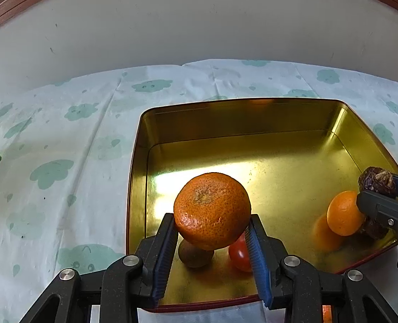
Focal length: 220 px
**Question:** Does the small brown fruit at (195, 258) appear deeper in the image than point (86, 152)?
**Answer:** No.

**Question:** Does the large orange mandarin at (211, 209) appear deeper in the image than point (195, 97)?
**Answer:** No.

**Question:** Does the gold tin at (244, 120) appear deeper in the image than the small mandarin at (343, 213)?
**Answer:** Yes.

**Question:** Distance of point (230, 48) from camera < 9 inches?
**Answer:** No.

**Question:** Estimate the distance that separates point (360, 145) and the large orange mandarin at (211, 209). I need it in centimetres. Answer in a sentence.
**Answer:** The vector from point (360, 145) to the large orange mandarin at (211, 209) has a length of 20.6 centimetres.

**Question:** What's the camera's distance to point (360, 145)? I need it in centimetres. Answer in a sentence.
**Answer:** The range from the camera to point (360, 145) is 19.9 centimetres.

